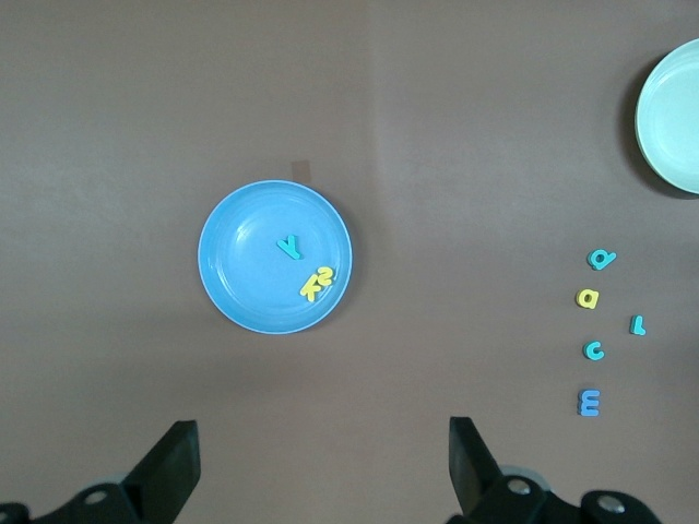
Question: i need the depth for the point at [626, 299]
A rough figure will do.
Answer: ~570 mm

Question: i need the depth for the point at [116, 177]
A rough figure will do.
Answer: ~559 mm

Question: i need the depth for the point at [39, 115]
A rough figure will do.
Answer: ~553 mm

Question: i need the depth for the point at [650, 306]
A rough figure will do.
Answer: ~570 mm

Question: i need the depth for the point at [275, 179]
A rough figure will do.
Answer: ~560 mm

